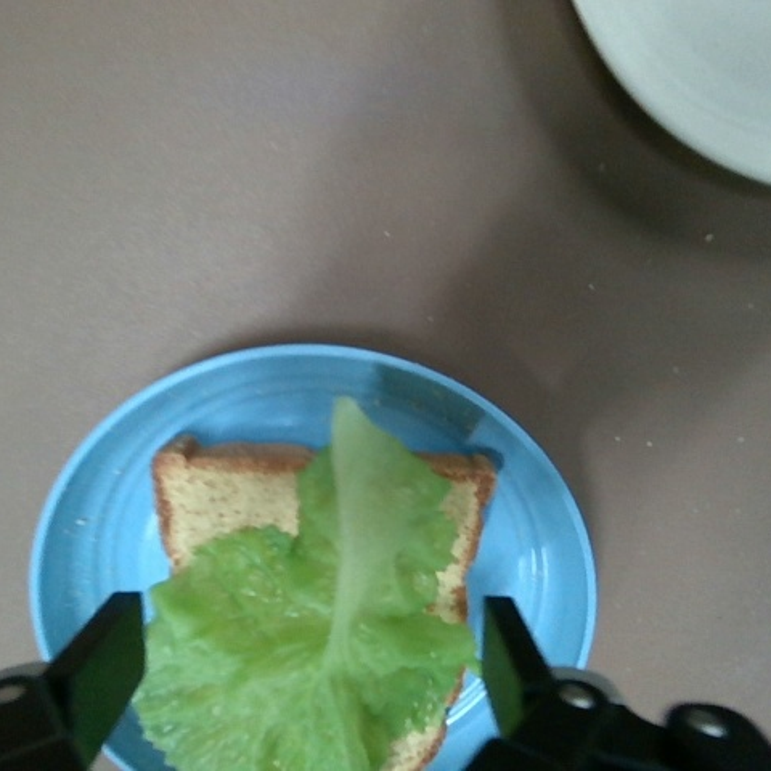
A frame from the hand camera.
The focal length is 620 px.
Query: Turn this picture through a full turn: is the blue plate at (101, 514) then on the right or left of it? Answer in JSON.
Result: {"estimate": "left"}
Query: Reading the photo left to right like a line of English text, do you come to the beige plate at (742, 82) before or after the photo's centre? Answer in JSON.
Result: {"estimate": "after"}
